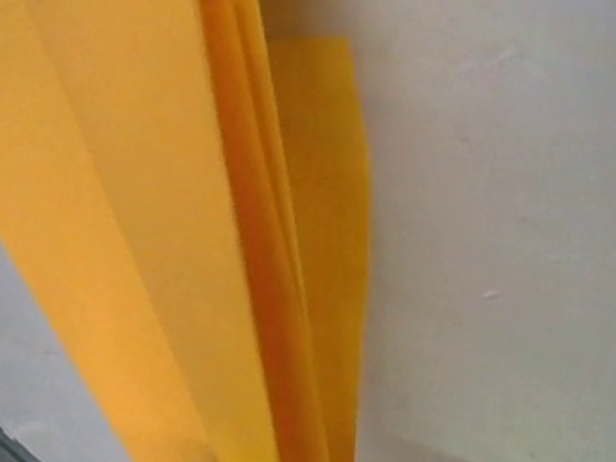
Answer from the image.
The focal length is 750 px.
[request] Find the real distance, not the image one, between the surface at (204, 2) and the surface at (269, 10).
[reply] That's roughly 1.7cm.
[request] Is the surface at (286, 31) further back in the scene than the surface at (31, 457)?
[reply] no
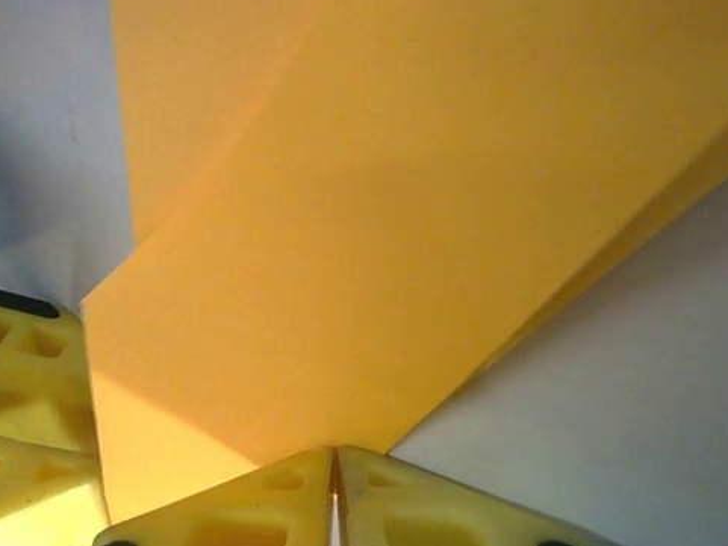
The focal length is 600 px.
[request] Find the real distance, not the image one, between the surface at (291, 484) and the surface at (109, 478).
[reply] That's roughly 4.6cm.
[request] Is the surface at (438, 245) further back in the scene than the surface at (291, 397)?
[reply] no
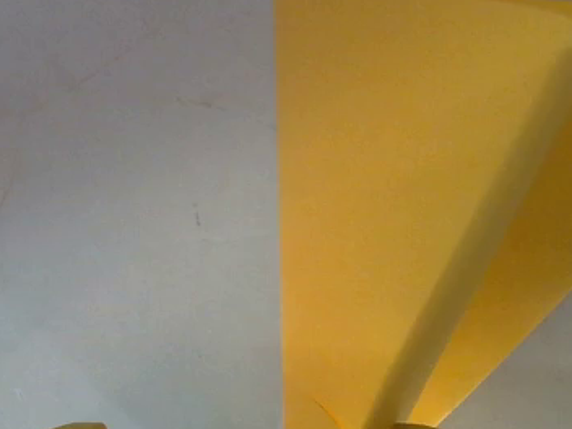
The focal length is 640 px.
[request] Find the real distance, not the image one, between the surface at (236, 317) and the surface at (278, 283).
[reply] That's roughly 2.4cm.
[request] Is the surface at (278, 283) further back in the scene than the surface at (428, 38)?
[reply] yes
